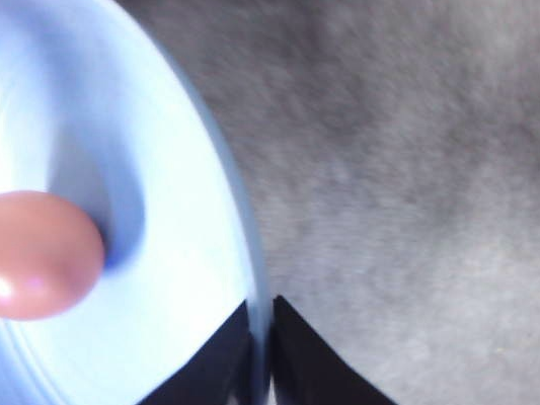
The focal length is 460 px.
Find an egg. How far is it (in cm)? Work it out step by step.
Position in the image: (25, 249)
Opposite edges: (24, 191), (24, 319)
Size in pixels = 319 - 191 = 128 px
Actual size: about 4.3 cm
Depth = focal length * actual size / size in pixels = 460 * 4.3 / 128 = 15.5 cm
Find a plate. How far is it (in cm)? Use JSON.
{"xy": [57, 99], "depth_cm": 16.3}
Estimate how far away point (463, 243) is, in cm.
15.8
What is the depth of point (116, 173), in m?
0.15
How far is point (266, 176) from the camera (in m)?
0.20
